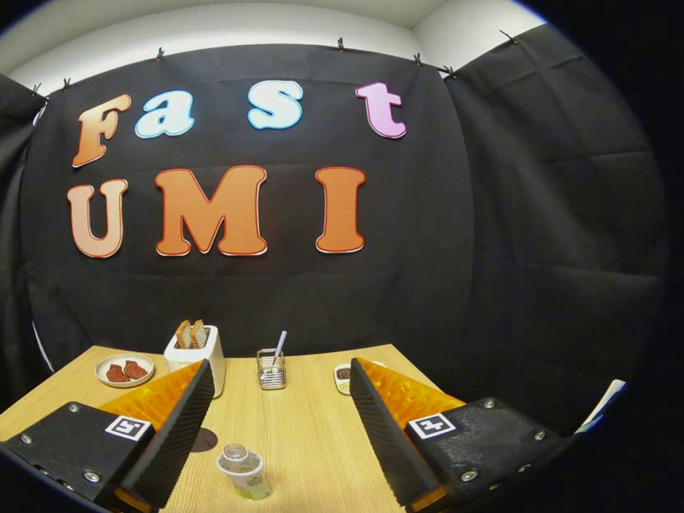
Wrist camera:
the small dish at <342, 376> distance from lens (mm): 643
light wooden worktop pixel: <301, 440>
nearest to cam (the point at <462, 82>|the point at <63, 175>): point at <63, 175>
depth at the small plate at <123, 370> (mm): 508
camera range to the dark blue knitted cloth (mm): not visible
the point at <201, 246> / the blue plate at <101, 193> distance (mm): not in the image
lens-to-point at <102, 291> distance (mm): 649
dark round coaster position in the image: <203, 440>
